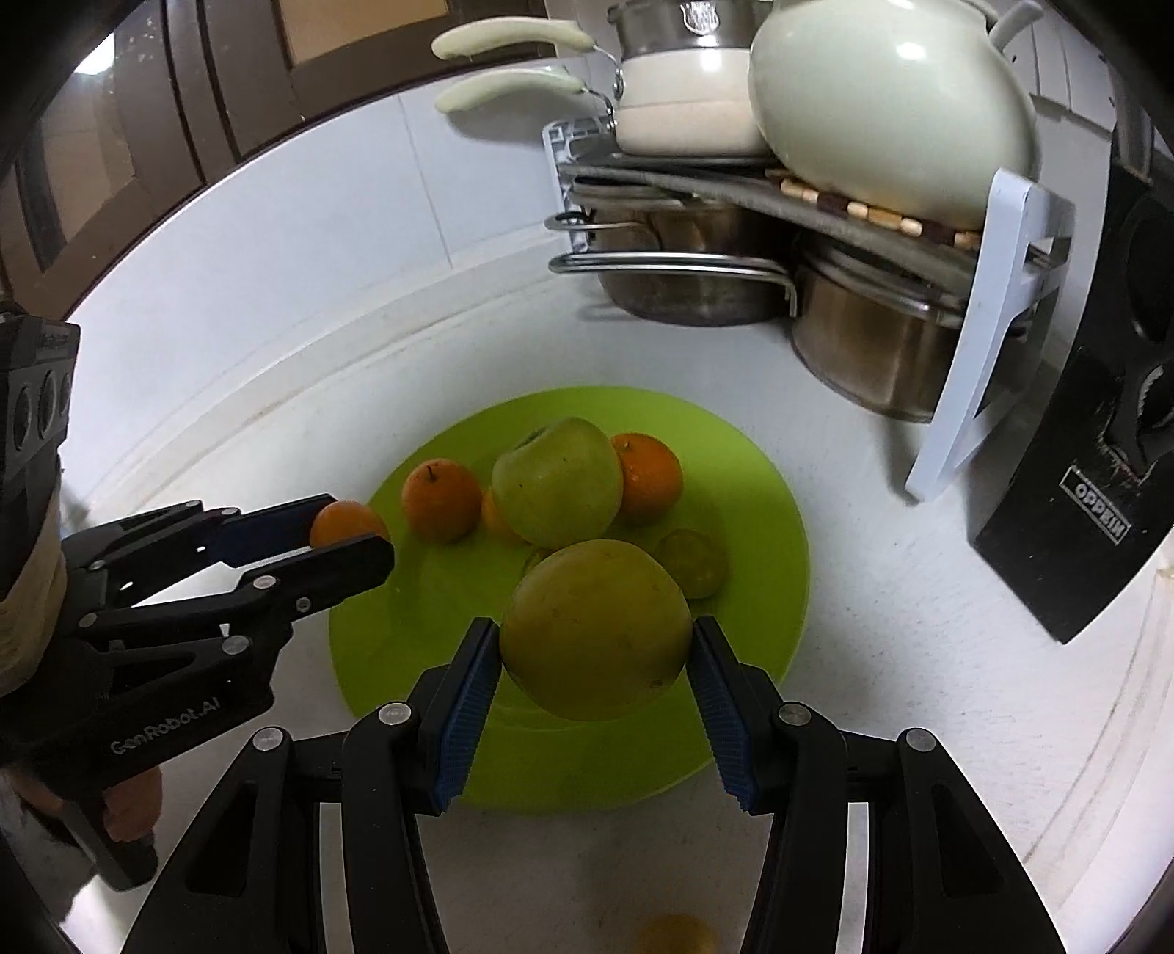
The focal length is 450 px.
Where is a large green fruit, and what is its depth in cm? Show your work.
Pixel: (560, 485)
Endpoints: (502, 515), (618, 459)
Size in pixels = sqrt((618 - 502)^2 + (515 - 459)^2) = 129 px
True size: about 4.8 cm
Distance from the camera = focal length * true size / size in pixels = 450 * 4.8 / 129 = 16.7 cm
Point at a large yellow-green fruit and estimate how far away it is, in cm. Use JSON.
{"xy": [596, 627], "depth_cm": 10.1}
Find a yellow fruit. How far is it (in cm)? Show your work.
Pixel: (695, 561)
Endpoints: (672, 531), (718, 590)
Size in pixels = sqrt((718 - 672)^2 + (590 - 531)^2) = 75 px
True size: about 2.9 cm
Distance from the camera = focal length * true size / size in pixels = 450 * 2.9 / 75 = 17.4 cm
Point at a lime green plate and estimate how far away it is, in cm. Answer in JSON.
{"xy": [536, 759], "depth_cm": 14.0}
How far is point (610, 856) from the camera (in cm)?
12.4
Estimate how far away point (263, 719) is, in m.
0.170
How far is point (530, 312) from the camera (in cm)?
39.0
